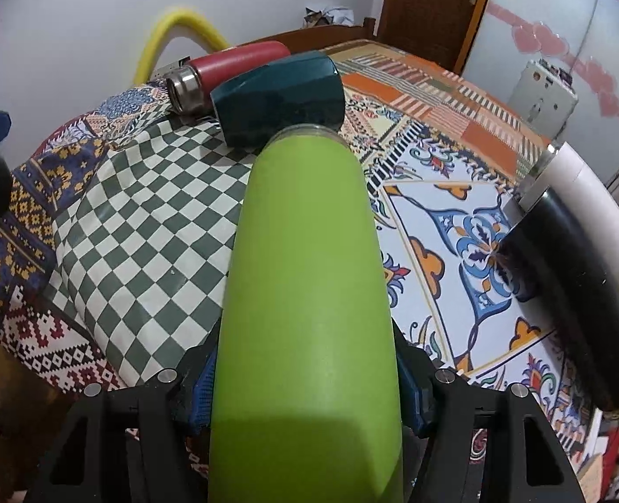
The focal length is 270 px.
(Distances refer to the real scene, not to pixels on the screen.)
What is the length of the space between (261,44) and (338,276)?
265 millimetres

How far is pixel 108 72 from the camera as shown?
0.656 m

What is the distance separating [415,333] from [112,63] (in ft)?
4.061

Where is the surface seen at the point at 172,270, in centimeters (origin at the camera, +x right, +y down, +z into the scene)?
(-7.7, 1.1, 14.0)

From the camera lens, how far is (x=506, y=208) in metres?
0.201

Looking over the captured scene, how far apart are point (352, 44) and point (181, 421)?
1.295 metres

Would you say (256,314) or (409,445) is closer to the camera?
(256,314)

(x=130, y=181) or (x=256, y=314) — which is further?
(x=130, y=181)

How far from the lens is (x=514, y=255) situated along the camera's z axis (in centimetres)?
16.1

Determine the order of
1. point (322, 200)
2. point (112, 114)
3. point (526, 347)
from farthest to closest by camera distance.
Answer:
point (112, 114), point (526, 347), point (322, 200)

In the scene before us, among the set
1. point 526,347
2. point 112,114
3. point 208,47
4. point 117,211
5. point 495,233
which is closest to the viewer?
point 526,347

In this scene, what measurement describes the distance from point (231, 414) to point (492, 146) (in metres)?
0.845

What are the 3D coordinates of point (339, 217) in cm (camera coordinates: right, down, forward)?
(1.1, -1.2, 9.8)

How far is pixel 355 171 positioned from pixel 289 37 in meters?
0.841

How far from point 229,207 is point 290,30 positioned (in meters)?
1.846

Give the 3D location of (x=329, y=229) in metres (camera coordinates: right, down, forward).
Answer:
(0.007, -0.008, 0.093)

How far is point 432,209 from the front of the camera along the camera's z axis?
0.186 meters

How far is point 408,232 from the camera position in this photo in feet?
0.562

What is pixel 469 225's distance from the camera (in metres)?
0.182

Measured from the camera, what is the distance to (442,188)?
202mm

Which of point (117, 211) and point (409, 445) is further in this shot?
point (117, 211)

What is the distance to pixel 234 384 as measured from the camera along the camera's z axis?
7.0cm

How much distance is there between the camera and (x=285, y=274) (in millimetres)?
84
